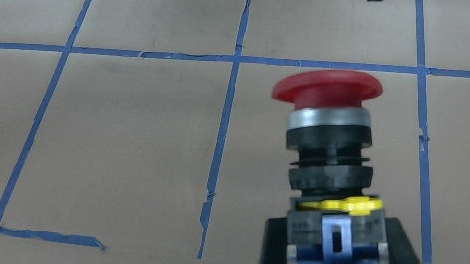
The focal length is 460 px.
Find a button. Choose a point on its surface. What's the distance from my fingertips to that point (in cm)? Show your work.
Where the fingertips would meet: pixel (331, 246), depth ~ 16.0 cm
Button: pixel (327, 90), depth ~ 14.4 cm
Forward = object depth - fingertip depth = 14.4 - 16.0 = -1.6 cm
Right of the fingertips ~ -0.3 cm
Down from the fingertips ~ -5.5 cm
Straight-line distance = sqrt(forward**2 + right**2 + down**2) = sqrt((-1.6)**2 + (-0.3)**2 + (-5.5)**2) = 5.7 cm
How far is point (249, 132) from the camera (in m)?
0.553
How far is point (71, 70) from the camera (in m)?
0.613
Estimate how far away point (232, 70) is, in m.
0.598
